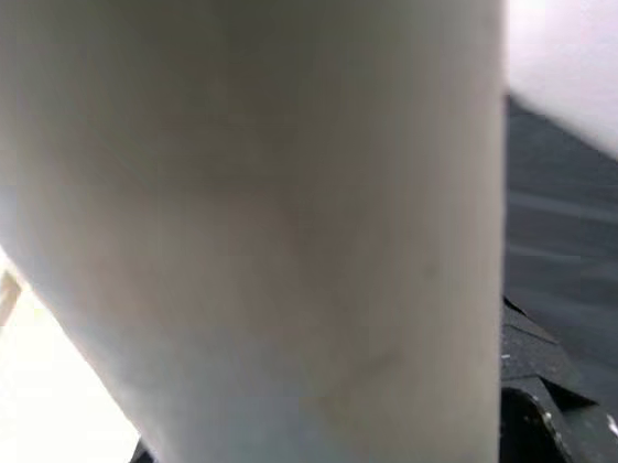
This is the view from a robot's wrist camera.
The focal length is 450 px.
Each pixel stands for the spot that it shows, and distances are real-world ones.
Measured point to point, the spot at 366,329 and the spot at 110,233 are 1.1 inches apart.
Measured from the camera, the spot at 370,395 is 2.1 inches away.
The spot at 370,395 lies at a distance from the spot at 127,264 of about 1.2 inches.
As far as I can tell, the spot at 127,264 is 1.7 inches from the camera.
